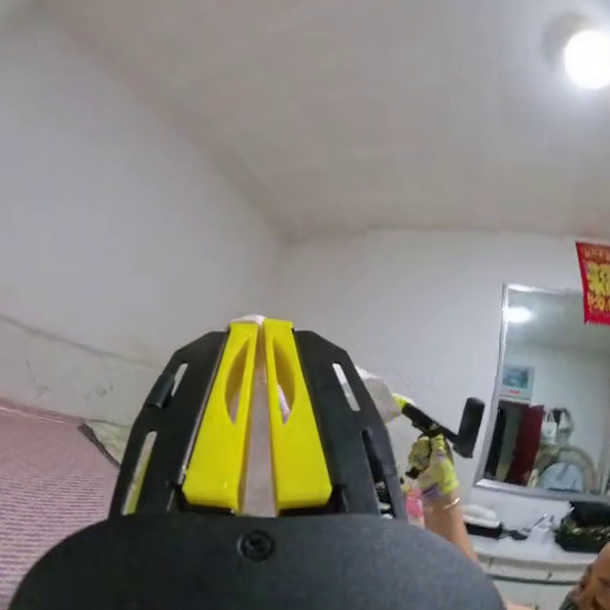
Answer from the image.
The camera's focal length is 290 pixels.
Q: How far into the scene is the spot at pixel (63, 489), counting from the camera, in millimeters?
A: 855 mm
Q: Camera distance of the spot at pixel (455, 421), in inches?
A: 86.9 in
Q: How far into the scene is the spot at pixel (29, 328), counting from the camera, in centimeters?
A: 141.1 cm
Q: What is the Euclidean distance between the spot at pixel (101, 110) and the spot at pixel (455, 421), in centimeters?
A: 390.2 cm
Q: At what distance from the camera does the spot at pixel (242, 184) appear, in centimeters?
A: 297.4 cm
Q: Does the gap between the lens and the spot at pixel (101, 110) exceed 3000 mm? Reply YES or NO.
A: NO
